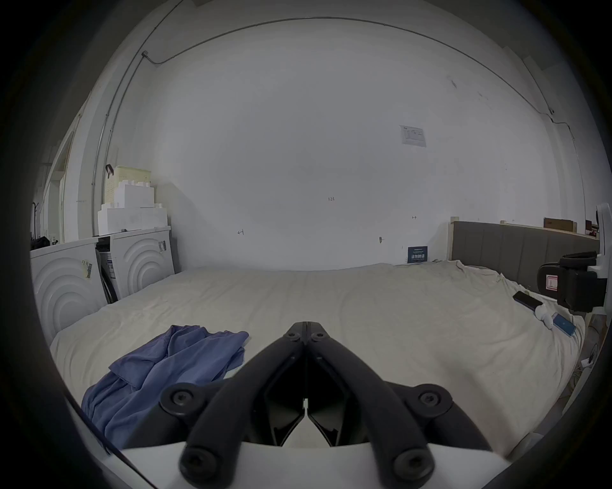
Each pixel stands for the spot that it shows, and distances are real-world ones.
Q: Could you work out the distance between the spot at pixel (x=191, y=357) and the spot at pixel (x=408, y=271)? Roughly is fine. Write numbers in words.
A: One hundred ten centimetres
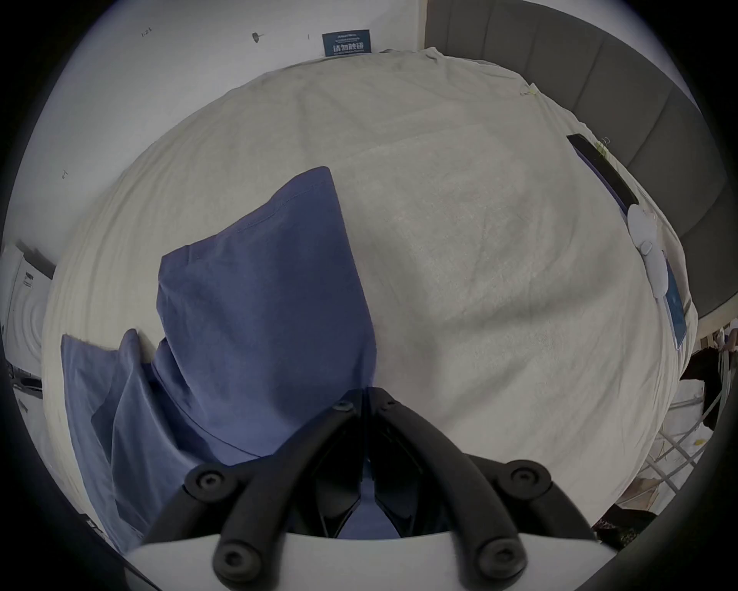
Q: Could you work out the distance between the spot at pixel (x=524, y=271) and the spot at pixel (x=423, y=333)? Roughly is fine. Write numbers in words.
A: Nine centimetres
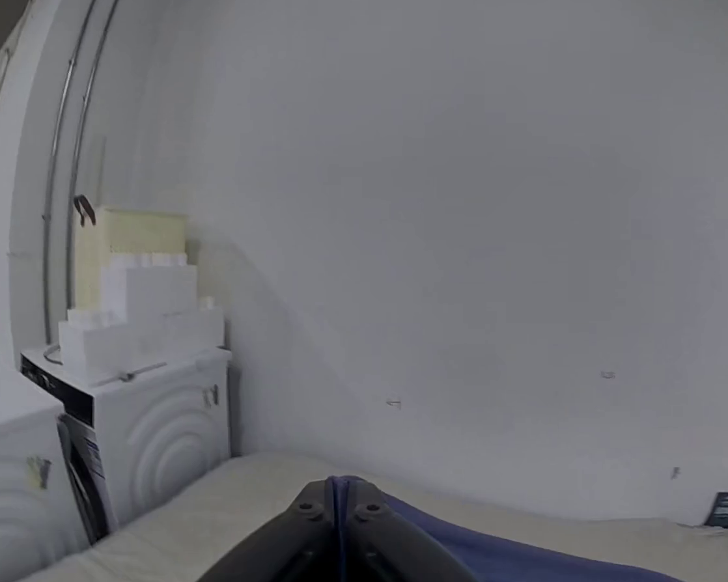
Q: Could you work out the distance between the spot at pixel (x=279, y=121) and the spot at pixel (x=105, y=428)? Roughly is fine. Write numbers in words.
A: One hundred twenty-one centimetres
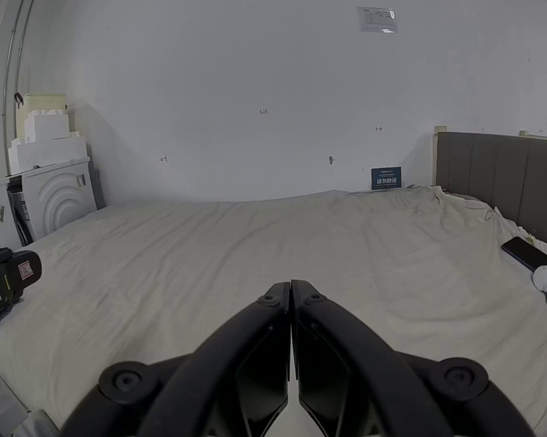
Q: Could you work out the distance between the spot at pixel (x=428, y=275) and the spot at pixel (x=109, y=101)? Roughly is fine. Write numbers in words.
A: One hundred ninety centimetres
